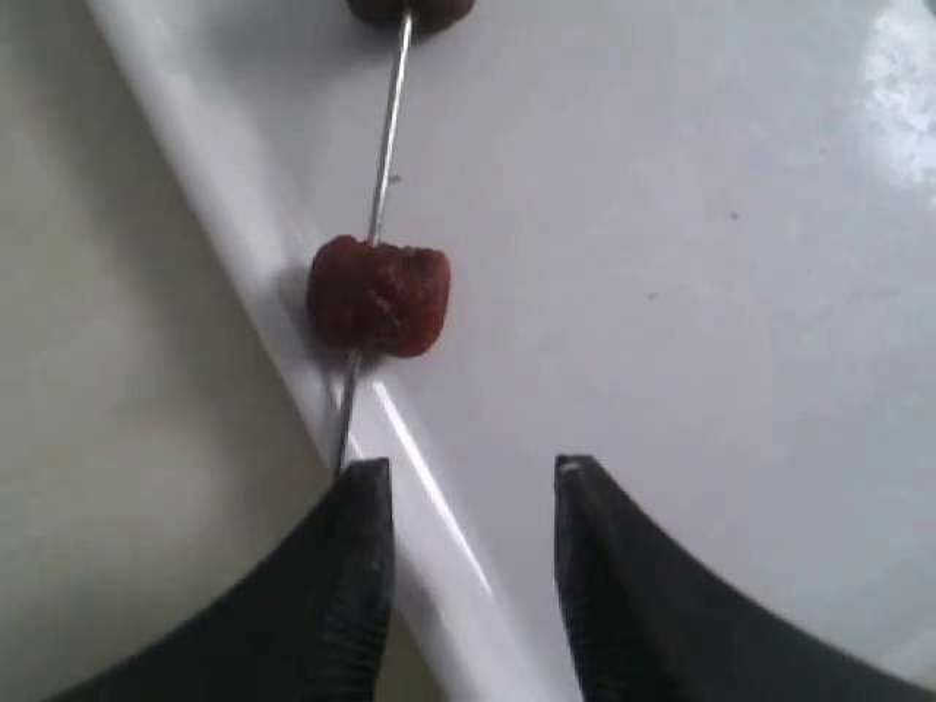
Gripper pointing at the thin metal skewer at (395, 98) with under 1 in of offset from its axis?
no

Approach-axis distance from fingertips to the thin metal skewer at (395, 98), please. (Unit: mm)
64 mm

